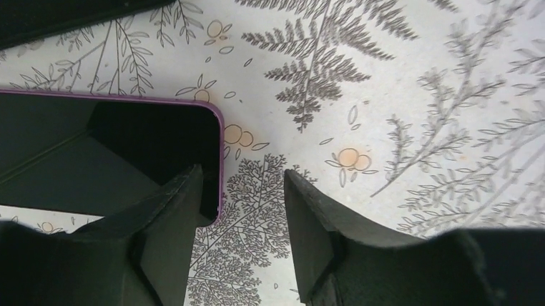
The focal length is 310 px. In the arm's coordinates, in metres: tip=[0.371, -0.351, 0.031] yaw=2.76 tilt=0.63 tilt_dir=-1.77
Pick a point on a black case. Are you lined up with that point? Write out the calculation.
Black case: pixel (11, 3)
Where the gripper would land if it went straight down: (242, 165)
Error right in the picture ≈ -0.114 m
Error up in the picture ≈ 0.081 m
Picture right, in the arm's axes = (cos(yaw), sin(yaw)) = (cos(2.76), sin(2.76)) = (-0.928, 0.372)
Picture up, in the arm's axes = (-sin(yaw), cos(yaw)) = (-0.372, -0.928)
Move = error right · picture right + error up · picture up = -0.114 · (-0.928, 0.372) + 0.081 · (-0.372, -0.928) = (0.076, -0.118) m
Target = tip + move = (0.371, -0.351) + (0.076, -0.118) = (0.447, -0.469) m
Length of the move = √(0.076² + (-0.118)²) = 0.140 m
Lined up (within 0.02 m)? 0.140 ≥ 0.02, so no
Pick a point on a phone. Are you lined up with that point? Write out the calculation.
Phone: pixel (74, 154)
Where the gripper would land if it went straight down: (242, 165)
Error right in the picture ≈ -0.093 m
Error up in the picture ≈ 0.005 m
Picture right, in the arm's axes = (cos(yaw), sin(yaw)) = (cos(2.76), sin(2.76)) = (-0.928, 0.372)
Picture up, in the arm's axes = (-sin(yaw), cos(yaw)) = (-0.372, -0.928)
Move = error right · picture right + error up · picture up = -0.093 · (-0.928, 0.372) + 0.005 · (-0.372, -0.928) = (0.084, -0.039) m
Target = tip + move = (0.371, -0.351) + (0.084, -0.039) = (0.455, -0.390) m
Length of the move = √(0.084² + (-0.039)²) = 0.093 m
Lined up (within 0.02 m)? 0.093 ≥ 0.02, so no
